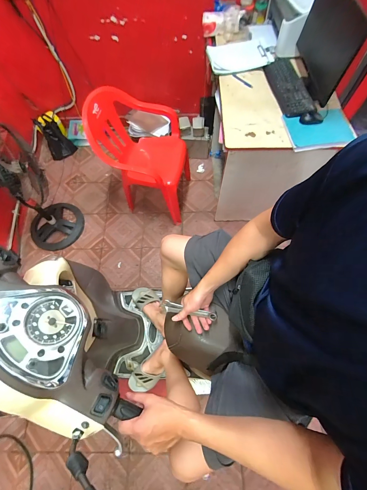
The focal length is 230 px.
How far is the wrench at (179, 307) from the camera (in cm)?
67.3
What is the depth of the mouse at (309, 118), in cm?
110.1
